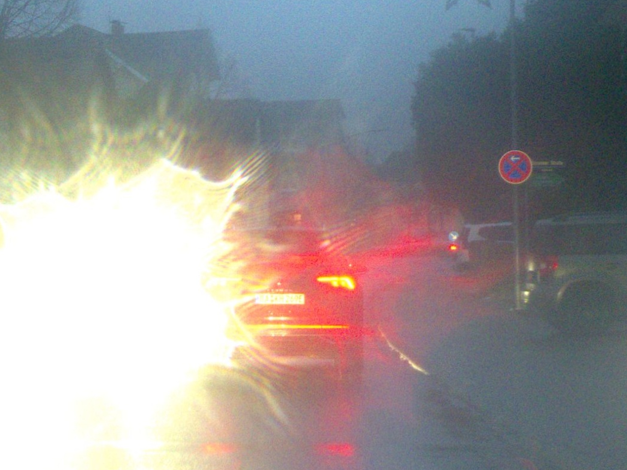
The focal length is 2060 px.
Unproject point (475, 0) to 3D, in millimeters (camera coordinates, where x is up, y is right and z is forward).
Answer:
(4147, 2877, 36676)

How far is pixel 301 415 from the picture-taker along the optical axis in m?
21.0

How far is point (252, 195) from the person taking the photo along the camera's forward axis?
68.7 ft

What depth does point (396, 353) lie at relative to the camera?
2117 cm

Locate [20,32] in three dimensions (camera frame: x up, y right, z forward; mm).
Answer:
(4784, -6977, 49040)

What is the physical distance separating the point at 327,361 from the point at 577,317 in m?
7.24

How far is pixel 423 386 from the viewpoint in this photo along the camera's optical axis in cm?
2100

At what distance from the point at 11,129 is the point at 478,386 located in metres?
30.4

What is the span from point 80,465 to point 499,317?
78.8ft

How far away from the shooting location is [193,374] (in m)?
21.1

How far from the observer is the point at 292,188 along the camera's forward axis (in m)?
20.8

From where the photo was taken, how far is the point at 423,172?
36.9 meters

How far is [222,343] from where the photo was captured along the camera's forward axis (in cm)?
2101

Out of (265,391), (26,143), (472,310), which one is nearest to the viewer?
(265,391)

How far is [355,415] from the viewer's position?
20.9 meters

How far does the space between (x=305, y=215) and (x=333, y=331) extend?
1.21 meters

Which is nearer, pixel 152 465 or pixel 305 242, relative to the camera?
pixel 152 465

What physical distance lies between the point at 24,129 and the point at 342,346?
92.8 feet

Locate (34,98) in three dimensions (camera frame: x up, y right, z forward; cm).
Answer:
(316, -649, 4789)

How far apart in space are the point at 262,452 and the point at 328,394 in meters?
0.90

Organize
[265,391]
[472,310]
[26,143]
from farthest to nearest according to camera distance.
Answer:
[26,143] > [472,310] > [265,391]

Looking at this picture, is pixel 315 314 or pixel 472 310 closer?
pixel 315 314

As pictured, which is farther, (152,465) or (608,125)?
(608,125)
